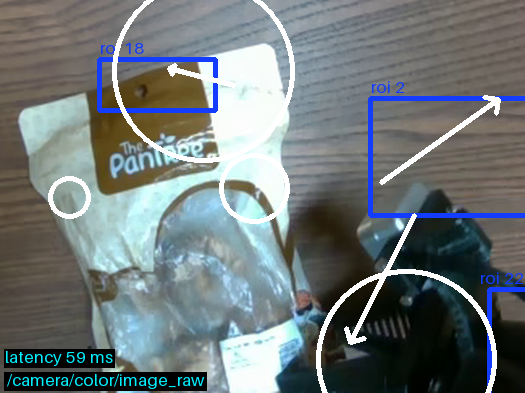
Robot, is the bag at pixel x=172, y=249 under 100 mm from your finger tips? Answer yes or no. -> No.
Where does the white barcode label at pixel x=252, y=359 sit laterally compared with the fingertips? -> 26 mm right.
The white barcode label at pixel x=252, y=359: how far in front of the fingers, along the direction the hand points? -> 155 mm.
